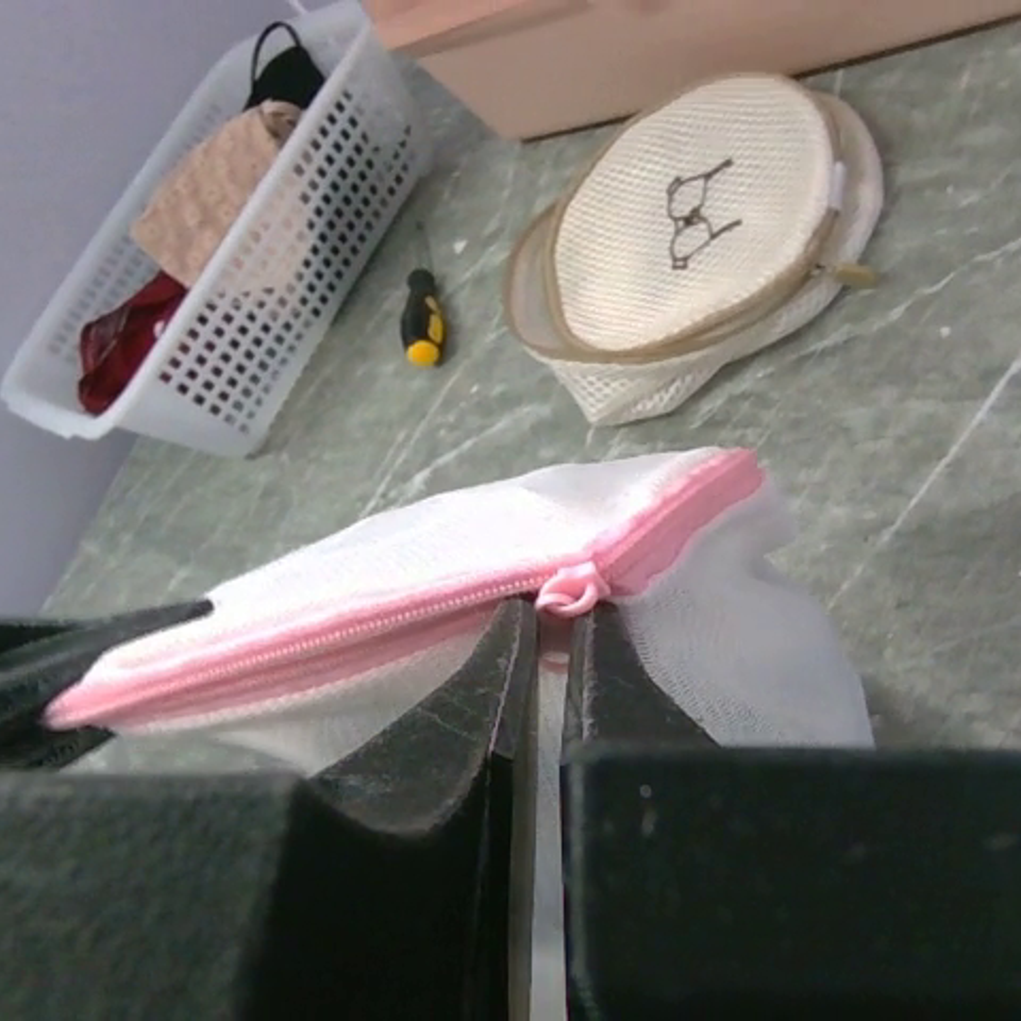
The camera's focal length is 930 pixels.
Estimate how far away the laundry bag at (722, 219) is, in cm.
42.1
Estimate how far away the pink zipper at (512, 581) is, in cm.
16.3
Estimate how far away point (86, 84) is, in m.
0.747
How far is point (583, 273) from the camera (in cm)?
46.8
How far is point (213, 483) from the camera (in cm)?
65.3
